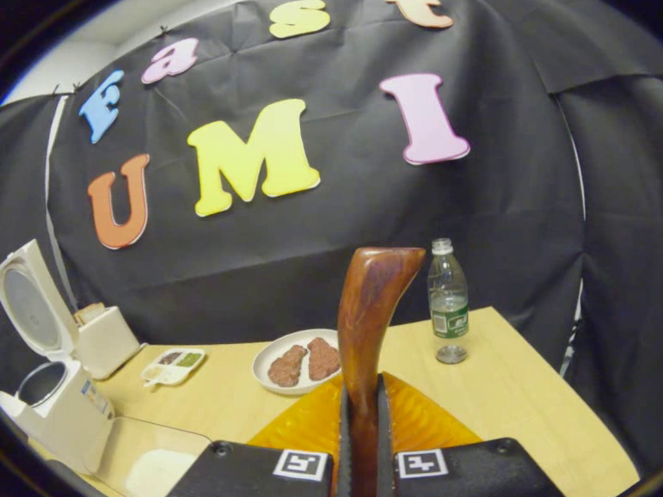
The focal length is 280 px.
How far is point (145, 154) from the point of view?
64.6 cm

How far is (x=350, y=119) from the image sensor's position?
2.001 feet

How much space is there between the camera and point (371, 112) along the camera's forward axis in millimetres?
599

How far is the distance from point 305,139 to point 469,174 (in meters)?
0.41

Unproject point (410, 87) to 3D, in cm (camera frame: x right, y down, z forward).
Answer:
(18.5, -47.0, 56.7)

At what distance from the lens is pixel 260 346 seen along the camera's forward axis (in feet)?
1.94

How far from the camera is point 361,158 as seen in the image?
2.034 ft

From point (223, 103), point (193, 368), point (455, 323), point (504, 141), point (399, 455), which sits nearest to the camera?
point (399, 455)

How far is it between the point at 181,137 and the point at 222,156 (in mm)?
168

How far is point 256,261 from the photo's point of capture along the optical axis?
67.8 cm

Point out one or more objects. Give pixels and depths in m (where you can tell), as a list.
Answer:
- spoon handle [366, 322]: 0.103 m
- rice cooker [57, 417]
- small compartment dish [173, 365]: 0.514 m
- clear rice container [152, 469]
- white box [104, 340]
- water bottle [448, 301]

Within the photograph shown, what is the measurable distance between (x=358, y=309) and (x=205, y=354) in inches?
24.71

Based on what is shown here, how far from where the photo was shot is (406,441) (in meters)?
0.07

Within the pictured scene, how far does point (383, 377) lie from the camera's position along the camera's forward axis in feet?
0.40

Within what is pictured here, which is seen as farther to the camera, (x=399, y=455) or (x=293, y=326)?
(x=293, y=326)

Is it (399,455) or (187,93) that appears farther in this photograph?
(187,93)

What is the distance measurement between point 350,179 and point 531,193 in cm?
47.7

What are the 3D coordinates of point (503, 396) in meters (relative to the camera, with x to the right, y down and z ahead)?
(0.226, 0.222, 0.264)
